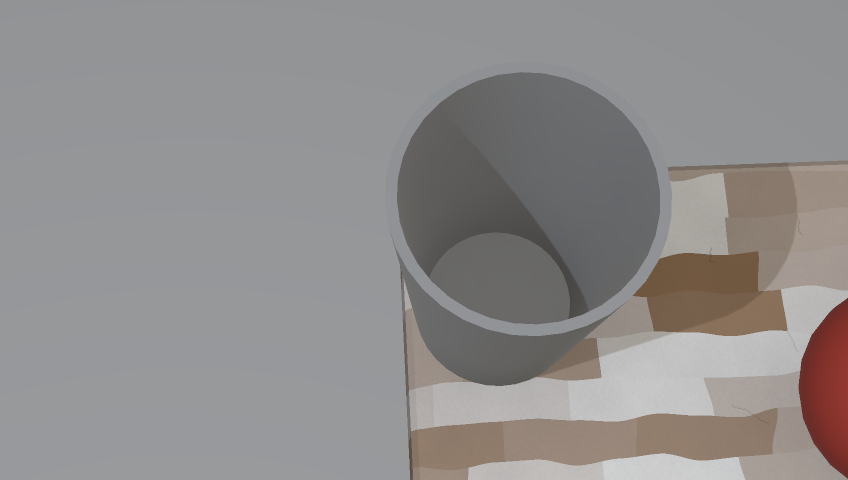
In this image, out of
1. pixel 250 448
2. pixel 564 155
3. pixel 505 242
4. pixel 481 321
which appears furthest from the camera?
pixel 250 448

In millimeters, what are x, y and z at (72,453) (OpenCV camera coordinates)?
(-276, 167, 1480)

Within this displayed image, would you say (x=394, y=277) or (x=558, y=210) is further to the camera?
(x=394, y=277)

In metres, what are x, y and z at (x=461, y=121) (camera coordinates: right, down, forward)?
(0.010, -0.032, 0.503)

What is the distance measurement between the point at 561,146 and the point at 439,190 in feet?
0.125

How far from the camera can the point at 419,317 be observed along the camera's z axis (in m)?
0.533

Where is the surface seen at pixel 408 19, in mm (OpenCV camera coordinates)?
(-13, -186, 1591)

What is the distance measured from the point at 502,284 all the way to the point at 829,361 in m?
0.104

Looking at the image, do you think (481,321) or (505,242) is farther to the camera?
(505,242)

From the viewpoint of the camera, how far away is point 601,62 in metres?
1.587

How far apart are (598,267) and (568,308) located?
0.040 metres

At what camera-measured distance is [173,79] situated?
156.9 cm

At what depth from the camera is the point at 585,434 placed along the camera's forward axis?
22.66 inches

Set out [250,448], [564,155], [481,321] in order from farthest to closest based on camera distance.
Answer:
[250,448], [564,155], [481,321]

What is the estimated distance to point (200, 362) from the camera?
59.19 inches

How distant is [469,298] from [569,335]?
0.106m

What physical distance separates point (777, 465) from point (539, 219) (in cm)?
10.5

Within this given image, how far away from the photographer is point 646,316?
1.925ft

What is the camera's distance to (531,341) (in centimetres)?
47.7

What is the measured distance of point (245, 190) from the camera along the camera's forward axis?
1544mm

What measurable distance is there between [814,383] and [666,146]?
1.036 meters

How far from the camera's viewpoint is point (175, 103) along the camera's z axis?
1.563m

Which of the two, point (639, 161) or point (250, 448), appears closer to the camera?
point (639, 161)
